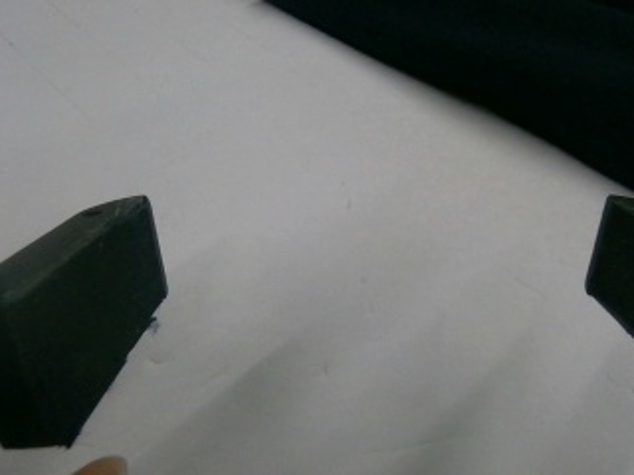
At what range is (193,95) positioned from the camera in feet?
0.62

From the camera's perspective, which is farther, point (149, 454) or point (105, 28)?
point (105, 28)

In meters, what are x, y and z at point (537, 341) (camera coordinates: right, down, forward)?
(0.065, 0.031, 0.122)

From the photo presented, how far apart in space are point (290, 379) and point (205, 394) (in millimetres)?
22

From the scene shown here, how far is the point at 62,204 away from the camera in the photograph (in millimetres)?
150

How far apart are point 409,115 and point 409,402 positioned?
0.12 meters

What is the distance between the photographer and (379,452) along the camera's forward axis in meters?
0.10

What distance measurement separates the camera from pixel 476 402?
111mm

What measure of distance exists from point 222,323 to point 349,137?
9.3cm

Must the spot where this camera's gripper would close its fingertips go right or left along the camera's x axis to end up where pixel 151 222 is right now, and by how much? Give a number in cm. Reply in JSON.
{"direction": "left", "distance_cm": 4.4}

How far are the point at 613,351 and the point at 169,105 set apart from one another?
186mm

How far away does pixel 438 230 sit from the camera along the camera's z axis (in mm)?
147

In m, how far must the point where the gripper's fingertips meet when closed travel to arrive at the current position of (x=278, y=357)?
0.05

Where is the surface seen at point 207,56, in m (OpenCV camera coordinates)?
(-0.052, -0.087, 0.211)

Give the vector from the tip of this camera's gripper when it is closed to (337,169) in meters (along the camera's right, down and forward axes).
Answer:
(-0.006, -0.022, 0.057)

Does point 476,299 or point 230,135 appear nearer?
point 476,299

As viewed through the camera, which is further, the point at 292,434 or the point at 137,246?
the point at 292,434

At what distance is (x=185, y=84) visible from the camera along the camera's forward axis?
0.641ft

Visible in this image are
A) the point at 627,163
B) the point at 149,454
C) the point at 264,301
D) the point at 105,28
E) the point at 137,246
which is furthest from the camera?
the point at 105,28

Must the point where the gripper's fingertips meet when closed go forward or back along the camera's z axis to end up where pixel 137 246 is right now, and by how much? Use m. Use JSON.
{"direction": "back", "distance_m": 0.031}

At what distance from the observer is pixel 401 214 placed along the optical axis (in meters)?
0.15

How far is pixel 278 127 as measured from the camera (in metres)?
0.18

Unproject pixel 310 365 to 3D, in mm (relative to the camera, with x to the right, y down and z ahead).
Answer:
(-2, 35, 117)

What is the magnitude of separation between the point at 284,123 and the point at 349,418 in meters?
0.12

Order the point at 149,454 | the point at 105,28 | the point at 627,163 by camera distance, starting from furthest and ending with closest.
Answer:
the point at 105,28
the point at 627,163
the point at 149,454

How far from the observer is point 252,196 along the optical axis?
15.5cm

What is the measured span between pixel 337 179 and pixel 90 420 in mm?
105
